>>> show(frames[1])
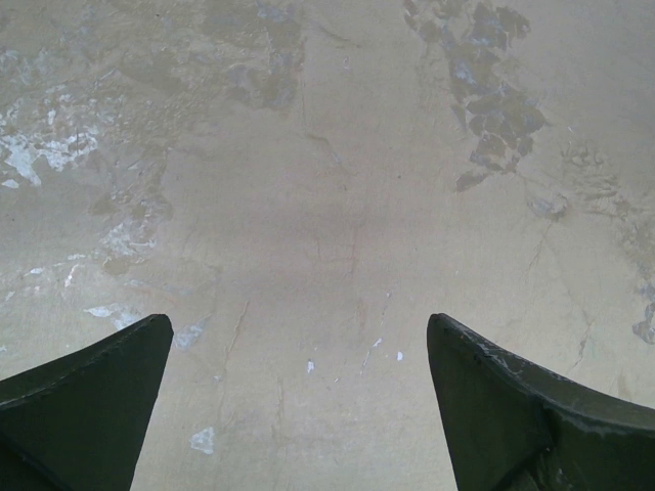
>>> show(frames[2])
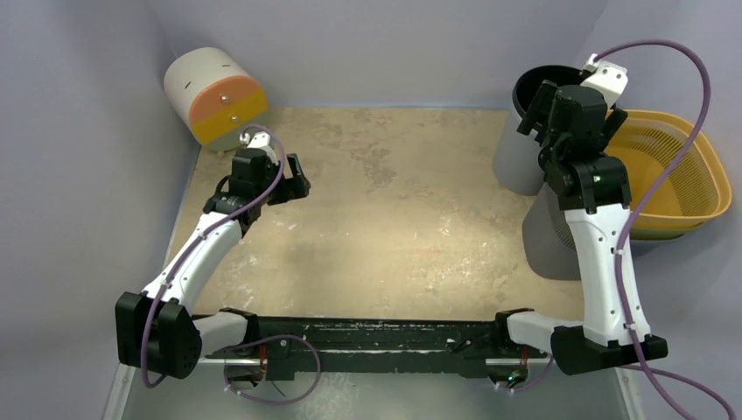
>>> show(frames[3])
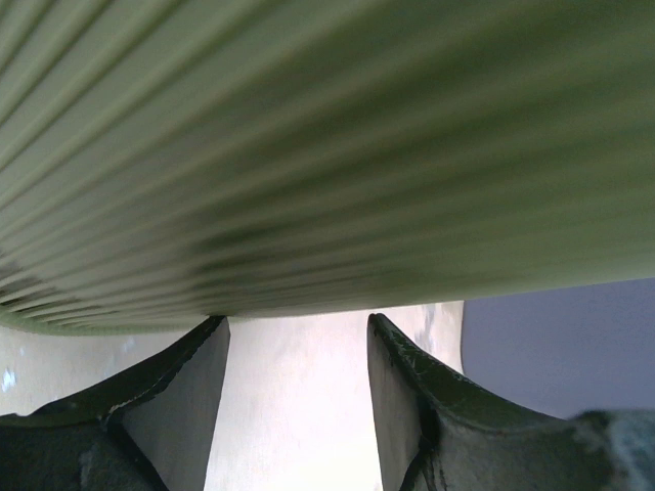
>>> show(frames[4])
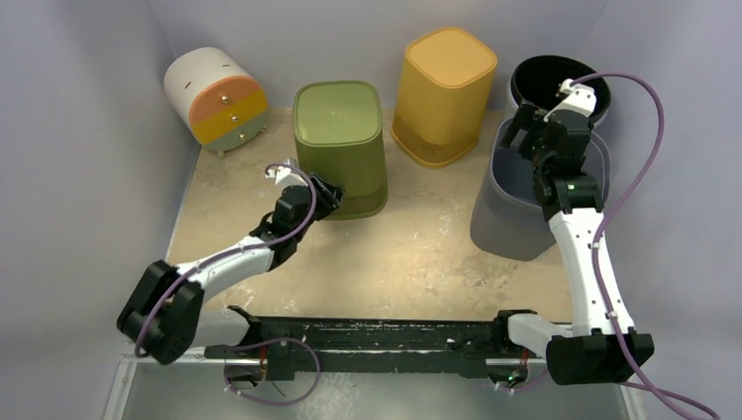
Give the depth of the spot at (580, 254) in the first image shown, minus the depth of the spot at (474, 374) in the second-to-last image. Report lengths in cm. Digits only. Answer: -6.7
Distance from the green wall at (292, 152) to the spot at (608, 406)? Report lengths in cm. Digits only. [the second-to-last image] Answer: 43.0
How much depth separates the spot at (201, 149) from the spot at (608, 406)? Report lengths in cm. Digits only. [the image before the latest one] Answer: 30.9
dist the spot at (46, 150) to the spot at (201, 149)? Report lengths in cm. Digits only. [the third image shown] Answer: 3.8
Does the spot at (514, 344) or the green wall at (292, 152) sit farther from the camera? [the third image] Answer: spot at (514, 344)
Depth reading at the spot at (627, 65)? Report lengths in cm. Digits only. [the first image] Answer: 43.5
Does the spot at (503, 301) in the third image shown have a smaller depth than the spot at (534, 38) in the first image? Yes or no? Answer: no
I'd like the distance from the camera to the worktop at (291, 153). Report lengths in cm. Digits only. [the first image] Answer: 31.3
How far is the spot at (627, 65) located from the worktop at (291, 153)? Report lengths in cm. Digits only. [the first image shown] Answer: 36.1
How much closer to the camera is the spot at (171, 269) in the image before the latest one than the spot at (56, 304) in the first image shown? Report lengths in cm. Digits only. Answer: 14.1
